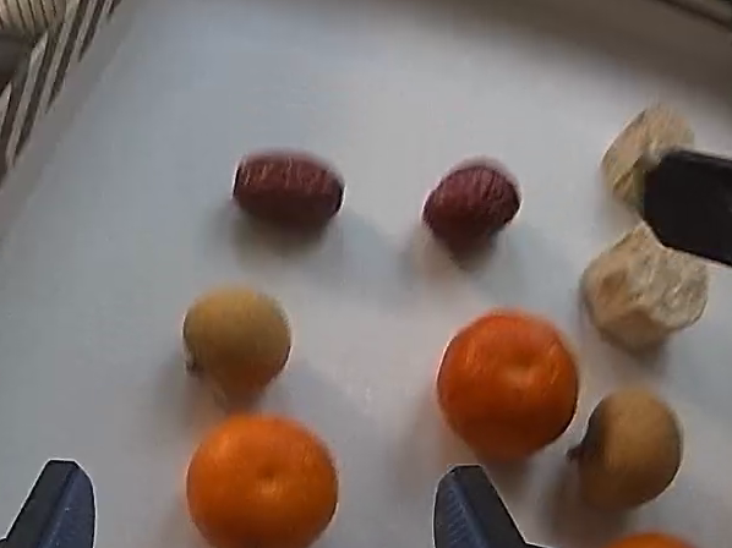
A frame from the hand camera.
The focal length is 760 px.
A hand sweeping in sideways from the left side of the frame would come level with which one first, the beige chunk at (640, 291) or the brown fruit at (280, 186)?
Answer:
The brown fruit.
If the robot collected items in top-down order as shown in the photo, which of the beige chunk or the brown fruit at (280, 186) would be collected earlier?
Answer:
The brown fruit.
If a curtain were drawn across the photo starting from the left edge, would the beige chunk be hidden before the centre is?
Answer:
No.
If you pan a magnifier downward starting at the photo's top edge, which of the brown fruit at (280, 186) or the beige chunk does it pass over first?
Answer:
The brown fruit.
